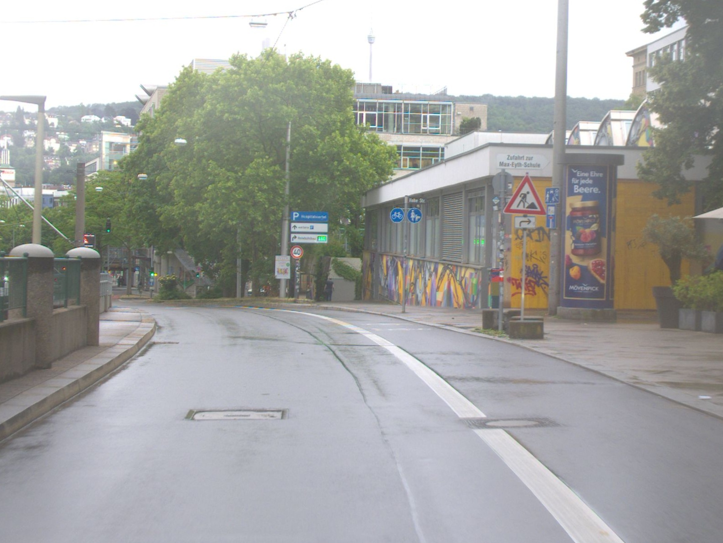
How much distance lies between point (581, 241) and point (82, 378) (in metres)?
24.2

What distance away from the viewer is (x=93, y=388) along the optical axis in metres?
16.8

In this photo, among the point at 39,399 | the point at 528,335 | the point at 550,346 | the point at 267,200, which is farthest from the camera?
the point at 267,200

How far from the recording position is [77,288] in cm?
2092

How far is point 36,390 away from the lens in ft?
50.0

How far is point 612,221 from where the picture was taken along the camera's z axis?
38964 millimetres

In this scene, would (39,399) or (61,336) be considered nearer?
(39,399)

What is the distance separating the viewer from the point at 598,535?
8274 millimetres

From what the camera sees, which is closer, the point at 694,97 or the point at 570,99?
the point at 694,97

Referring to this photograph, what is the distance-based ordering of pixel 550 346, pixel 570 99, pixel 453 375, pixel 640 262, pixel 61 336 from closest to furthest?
pixel 61 336, pixel 453 375, pixel 550 346, pixel 570 99, pixel 640 262

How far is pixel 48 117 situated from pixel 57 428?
735cm

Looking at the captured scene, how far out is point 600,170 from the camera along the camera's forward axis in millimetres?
38887

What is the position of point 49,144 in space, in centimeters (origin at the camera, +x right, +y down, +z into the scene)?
(-390, -158, 1970)

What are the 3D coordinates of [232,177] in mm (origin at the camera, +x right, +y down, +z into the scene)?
(-6487, -4707, 79272)

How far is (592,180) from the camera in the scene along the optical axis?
128 feet

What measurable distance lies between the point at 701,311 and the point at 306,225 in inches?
1674

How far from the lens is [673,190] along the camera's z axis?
3925 cm

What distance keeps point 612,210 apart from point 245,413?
25.5m

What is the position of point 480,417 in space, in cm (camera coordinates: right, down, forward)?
(108, 131, 1427)

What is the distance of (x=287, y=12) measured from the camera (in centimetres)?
4862

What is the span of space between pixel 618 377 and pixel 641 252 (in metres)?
25.6

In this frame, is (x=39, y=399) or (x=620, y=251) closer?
(x=39, y=399)

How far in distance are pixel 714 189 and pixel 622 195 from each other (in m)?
2.30
